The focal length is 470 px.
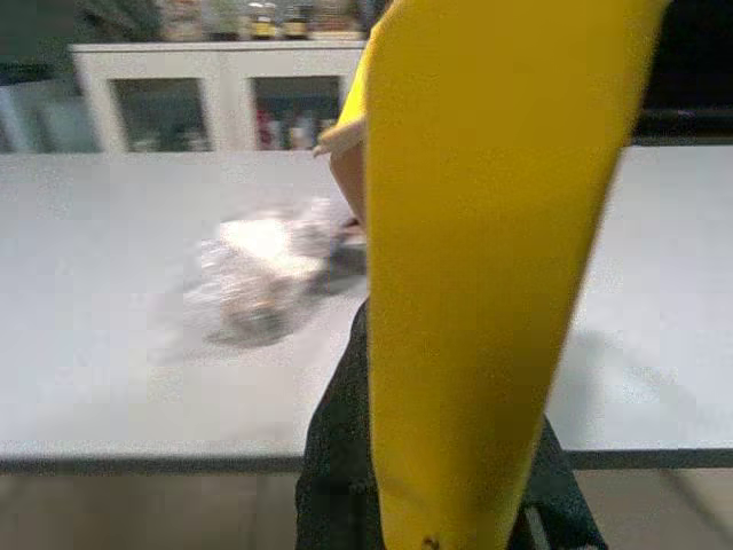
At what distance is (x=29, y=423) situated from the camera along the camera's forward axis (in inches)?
10.97

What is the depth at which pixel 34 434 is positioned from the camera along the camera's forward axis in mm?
272

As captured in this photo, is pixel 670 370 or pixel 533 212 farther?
pixel 670 370

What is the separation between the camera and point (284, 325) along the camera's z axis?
0.35m

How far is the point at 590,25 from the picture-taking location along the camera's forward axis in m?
0.05

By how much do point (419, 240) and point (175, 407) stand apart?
11.09 inches

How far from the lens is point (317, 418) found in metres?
0.07

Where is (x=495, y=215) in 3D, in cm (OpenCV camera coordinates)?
(1.4, -0.6, 5.1)

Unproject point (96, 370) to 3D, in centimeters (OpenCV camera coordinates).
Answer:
(-18.7, 6.5, 31.7)

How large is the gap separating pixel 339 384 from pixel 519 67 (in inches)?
2.13

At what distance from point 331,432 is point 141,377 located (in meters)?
0.29

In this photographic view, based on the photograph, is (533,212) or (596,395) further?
(596,395)

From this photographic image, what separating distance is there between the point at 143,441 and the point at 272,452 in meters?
0.07

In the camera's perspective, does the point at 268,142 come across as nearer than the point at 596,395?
No

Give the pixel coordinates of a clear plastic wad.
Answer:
(257, 275)

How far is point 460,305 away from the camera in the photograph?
0.172 ft

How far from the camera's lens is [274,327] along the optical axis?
1.156 ft

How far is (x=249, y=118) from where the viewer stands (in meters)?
1.19
